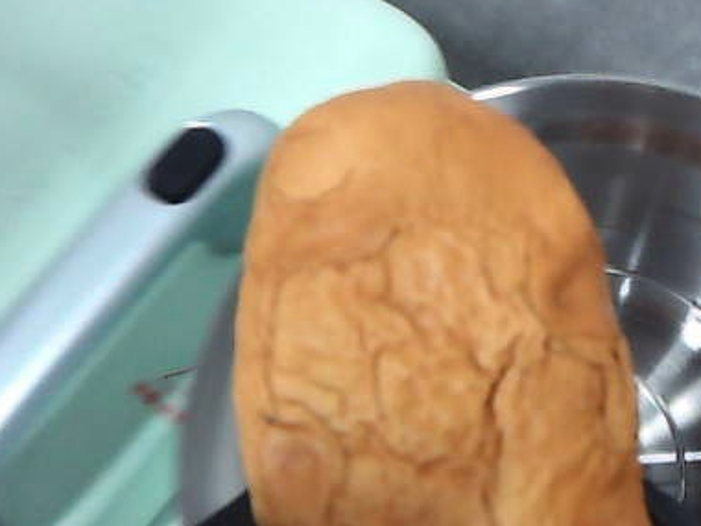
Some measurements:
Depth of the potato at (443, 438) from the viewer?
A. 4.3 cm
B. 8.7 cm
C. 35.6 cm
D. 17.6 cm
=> B
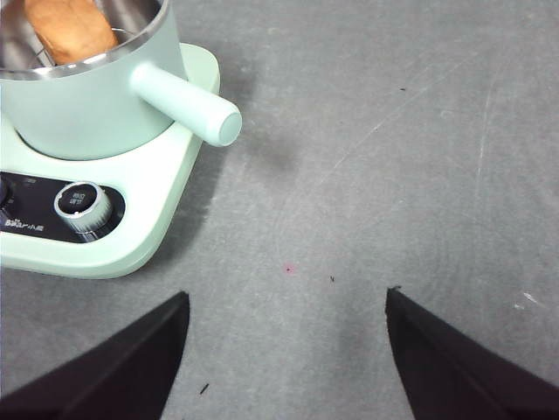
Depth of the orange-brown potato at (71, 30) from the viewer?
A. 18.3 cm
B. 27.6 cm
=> B
